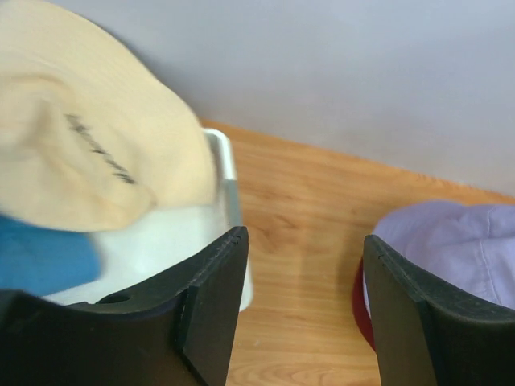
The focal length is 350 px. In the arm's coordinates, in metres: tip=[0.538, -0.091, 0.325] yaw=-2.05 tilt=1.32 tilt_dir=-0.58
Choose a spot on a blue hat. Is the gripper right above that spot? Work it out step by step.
Blue hat: at (15, 257)
Going straight down, the gripper lands at: (214, 312)
Gap right in the image ≈ -0.193 m
Gap up in the image ≈ 0.031 m
Image right, in the arm's axes = (cos(yaw), sin(yaw)) = (cos(-2.05), sin(-2.05)) = (-0.461, -0.887)
Image up, in the arm's axes = (-sin(yaw), cos(yaw)) = (0.887, -0.461)
Move = gap right * image right + gap up * image up = -0.193 * (-0.461, -0.887) + 0.031 * (0.887, -0.461) = (0.116, 0.157) m
Target = tip + move = (0.538, -0.091) + (0.116, 0.157) = (0.654, 0.066) m
Distance to move = sqrt(0.116^2 + 0.157^2) = 0.195 m
Lined up (within 0.02 m)? 0.195 >= 0.02, so no
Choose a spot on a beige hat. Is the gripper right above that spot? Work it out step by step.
Beige hat: at (64, 137)
Going straight down, the gripper lands at: (214, 312)
Gap right in the image ≈ -0.173 m
Gap up in the image ≈ 0.139 m
Image right, in the arm's axes = (cos(yaw), sin(yaw)) = (cos(-2.05), sin(-2.05)) = (-0.461, -0.887)
Image up, in the arm's axes = (-sin(yaw), cos(yaw)) = (0.887, -0.461)
Move = gap right * image right + gap up * image up = -0.173 * (-0.461, -0.887) + 0.139 * (0.887, -0.461) = (0.203, 0.089) m
Target = tip + move = (0.538, -0.091) + (0.203, 0.089) = (0.741, -0.002) m
Distance to move = sqrt(0.203^2 + 0.089^2) = 0.222 m
Lined up (within 0.02 m)? 0.222 >= 0.02, so no
